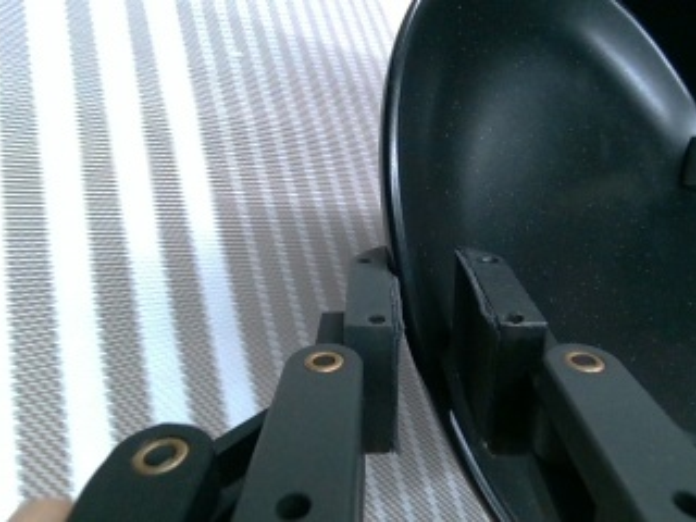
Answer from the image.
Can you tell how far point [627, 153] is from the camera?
19.0 cm
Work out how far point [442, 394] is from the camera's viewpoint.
9.2 cm
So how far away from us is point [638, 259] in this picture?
18.1 cm
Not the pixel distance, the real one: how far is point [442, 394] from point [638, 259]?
13.5 cm
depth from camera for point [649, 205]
19.0 cm
